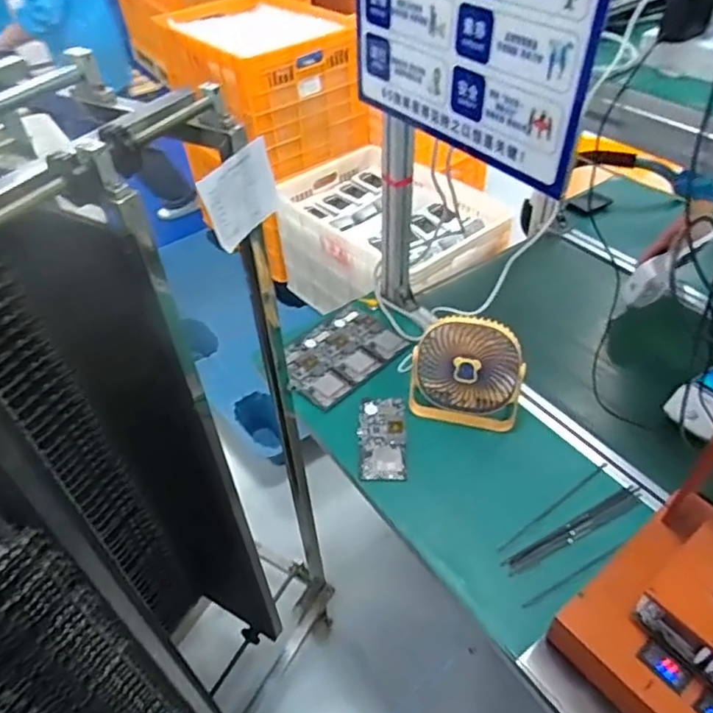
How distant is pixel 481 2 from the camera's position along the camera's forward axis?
674mm

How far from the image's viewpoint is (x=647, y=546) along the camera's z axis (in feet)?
2.25

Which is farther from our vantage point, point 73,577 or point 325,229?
point 325,229

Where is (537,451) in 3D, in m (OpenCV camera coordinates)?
(0.278, 0.146, 0.901)

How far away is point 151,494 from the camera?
3.809 feet

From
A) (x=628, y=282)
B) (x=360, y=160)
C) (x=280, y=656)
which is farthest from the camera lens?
(x=360, y=160)

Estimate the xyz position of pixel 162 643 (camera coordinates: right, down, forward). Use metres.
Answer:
(-0.278, 0.410, 0.824)

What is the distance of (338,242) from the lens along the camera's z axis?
6.070ft

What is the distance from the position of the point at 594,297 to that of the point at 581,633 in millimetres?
834

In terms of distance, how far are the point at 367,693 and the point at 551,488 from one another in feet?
2.70

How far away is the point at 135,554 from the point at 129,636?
0.32 metres

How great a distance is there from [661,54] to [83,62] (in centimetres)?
67.1

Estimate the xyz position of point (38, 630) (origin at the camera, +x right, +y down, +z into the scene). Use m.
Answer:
(-0.322, 0.277, 0.581)

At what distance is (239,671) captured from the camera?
128.4 cm

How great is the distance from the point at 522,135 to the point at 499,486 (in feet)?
1.58

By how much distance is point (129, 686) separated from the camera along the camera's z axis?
2.598ft

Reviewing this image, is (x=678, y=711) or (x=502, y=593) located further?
(x=502, y=593)

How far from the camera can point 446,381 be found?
92.0 centimetres

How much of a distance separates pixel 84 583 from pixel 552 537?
22.97 inches

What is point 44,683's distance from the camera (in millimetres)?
618

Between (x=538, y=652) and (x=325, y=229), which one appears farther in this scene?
(x=325, y=229)

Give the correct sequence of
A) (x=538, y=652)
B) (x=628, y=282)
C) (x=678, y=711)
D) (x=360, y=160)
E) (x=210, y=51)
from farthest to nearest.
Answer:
(x=360, y=160) → (x=210, y=51) → (x=628, y=282) → (x=538, y=652) → (x=678, y=711)

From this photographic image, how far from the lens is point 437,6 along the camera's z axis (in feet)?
2.41
